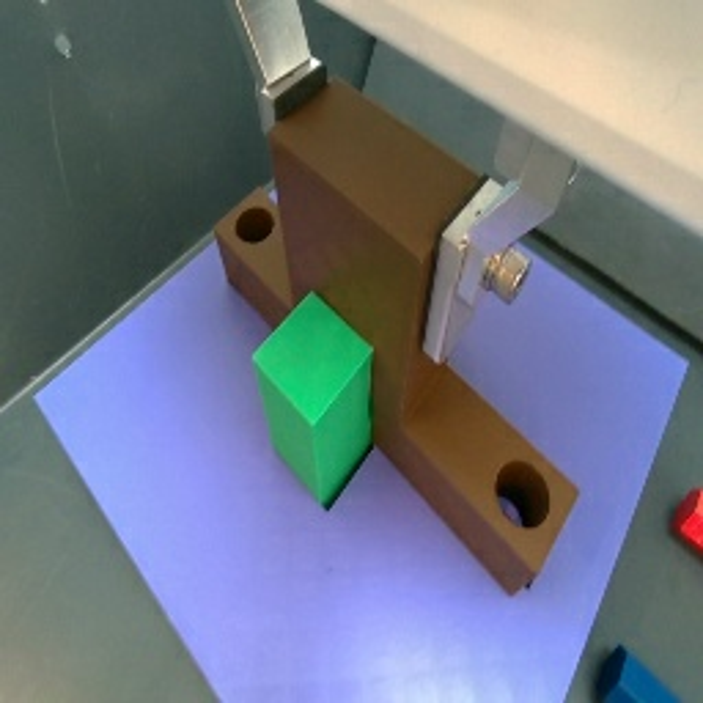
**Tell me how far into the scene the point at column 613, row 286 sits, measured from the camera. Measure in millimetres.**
312 millimetres

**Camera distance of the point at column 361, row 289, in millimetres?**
132 millimetres

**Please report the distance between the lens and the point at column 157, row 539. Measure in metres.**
0.170 metres

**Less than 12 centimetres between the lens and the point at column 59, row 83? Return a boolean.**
false

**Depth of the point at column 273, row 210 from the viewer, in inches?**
8.4 inches

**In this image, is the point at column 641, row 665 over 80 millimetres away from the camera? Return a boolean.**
true

